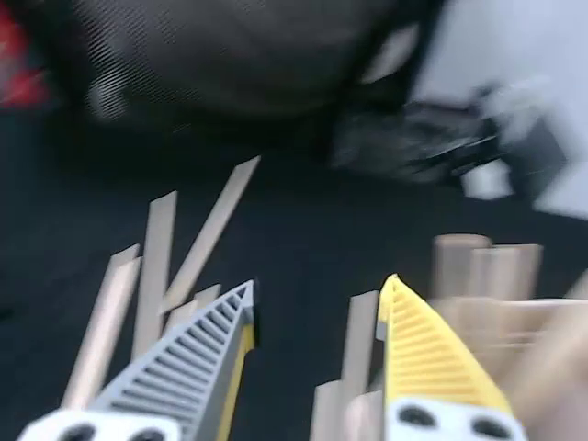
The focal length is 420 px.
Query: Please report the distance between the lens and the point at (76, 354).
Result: Approx. 30.5 cm.
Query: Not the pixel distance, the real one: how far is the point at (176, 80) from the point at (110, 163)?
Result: Approx. 11.8 cm.
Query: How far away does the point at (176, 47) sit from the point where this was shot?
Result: Approx. 42.7 cm.
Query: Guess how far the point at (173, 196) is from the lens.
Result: Approx. 40.6 cm.
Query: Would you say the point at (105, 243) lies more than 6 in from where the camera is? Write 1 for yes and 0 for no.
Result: 1
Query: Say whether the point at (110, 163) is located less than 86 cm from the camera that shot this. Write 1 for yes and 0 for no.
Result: 1
